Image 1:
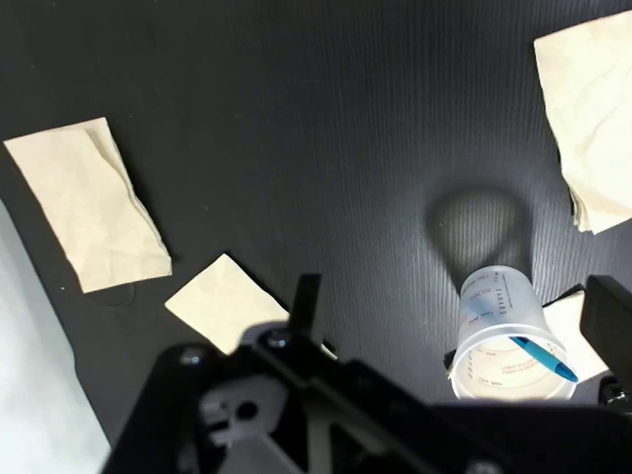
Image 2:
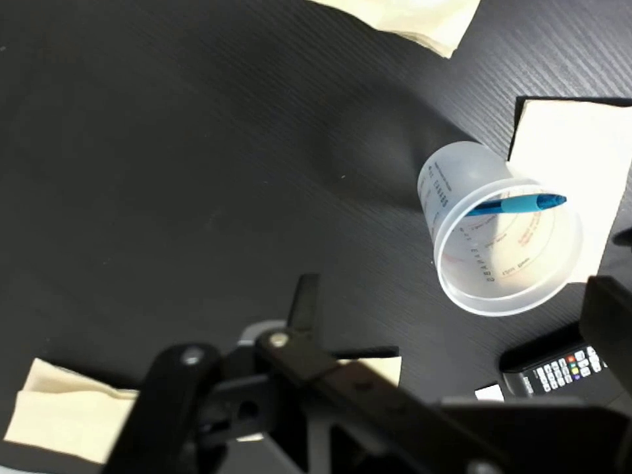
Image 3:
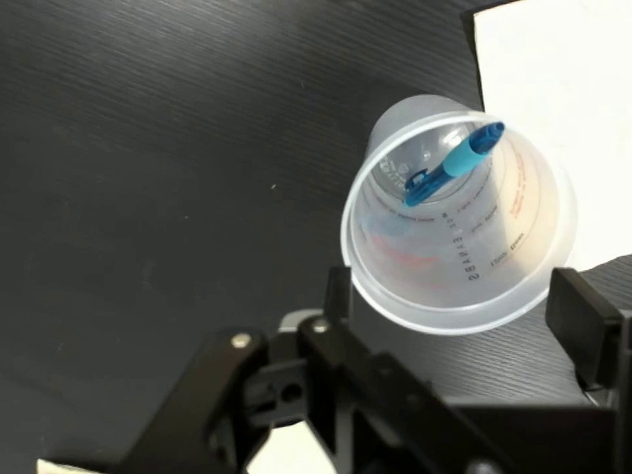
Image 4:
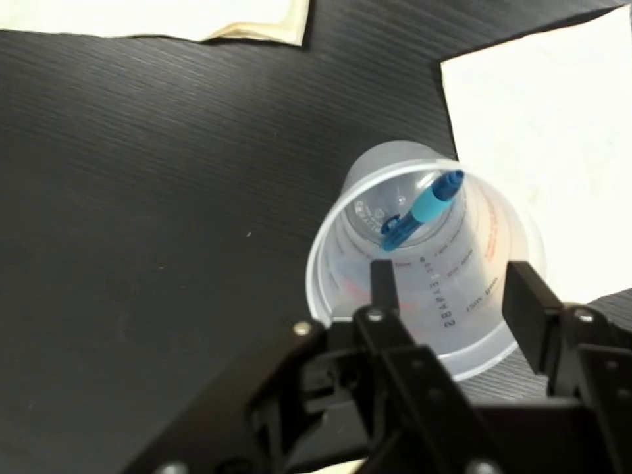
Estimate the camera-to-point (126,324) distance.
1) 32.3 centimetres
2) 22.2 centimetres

1

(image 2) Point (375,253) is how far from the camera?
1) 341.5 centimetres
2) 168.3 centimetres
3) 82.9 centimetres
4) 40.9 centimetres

4

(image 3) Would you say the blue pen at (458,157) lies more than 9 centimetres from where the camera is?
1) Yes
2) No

1

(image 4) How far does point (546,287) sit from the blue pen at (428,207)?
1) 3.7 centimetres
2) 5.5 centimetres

2

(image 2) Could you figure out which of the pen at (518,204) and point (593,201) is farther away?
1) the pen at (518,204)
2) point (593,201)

2

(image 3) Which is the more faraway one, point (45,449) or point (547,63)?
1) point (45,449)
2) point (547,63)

1

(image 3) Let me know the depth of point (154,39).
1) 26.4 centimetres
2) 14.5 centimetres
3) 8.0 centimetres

1

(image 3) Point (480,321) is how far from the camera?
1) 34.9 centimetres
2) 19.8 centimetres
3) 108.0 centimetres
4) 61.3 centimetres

2

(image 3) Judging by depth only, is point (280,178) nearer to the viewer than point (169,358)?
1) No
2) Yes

2

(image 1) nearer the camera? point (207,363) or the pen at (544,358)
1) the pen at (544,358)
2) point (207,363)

2

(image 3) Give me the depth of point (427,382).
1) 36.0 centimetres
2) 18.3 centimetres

1

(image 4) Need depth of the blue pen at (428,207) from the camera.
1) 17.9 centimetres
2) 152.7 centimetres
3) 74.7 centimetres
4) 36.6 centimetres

1

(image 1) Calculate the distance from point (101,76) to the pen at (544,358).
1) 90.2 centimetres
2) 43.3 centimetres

2

